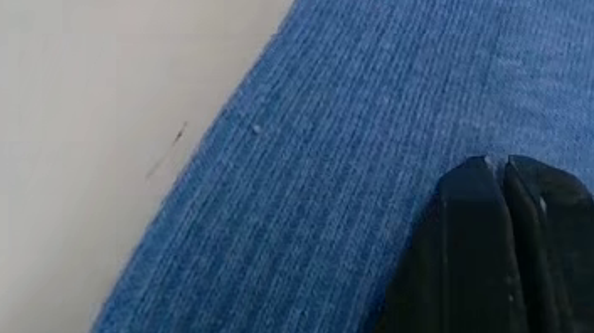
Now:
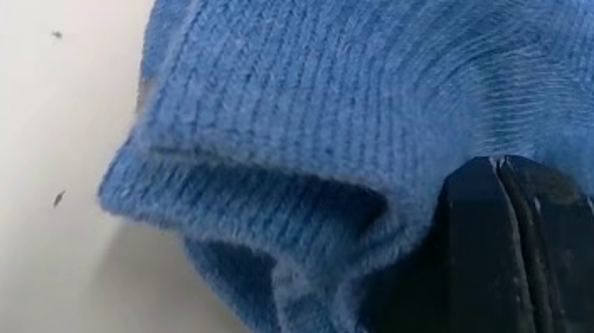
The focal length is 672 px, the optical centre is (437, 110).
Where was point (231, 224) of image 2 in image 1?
moved
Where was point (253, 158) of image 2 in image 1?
moved
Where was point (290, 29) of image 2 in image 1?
moved
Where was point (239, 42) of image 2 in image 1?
moved
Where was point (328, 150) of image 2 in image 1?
moved
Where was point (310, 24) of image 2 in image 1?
moved
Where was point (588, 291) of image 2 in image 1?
on the gripper
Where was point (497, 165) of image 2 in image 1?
on the gripper
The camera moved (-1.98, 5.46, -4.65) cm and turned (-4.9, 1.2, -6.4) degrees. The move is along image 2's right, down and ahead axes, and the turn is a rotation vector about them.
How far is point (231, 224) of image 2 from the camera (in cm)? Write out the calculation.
In image 1: it moved, so can't triangulate
Estimated depth ≈ 6.8 cm
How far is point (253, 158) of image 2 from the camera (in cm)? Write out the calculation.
In image 1: it moved, so can't triangulate
Estimated depth ≈ 6.1 cm
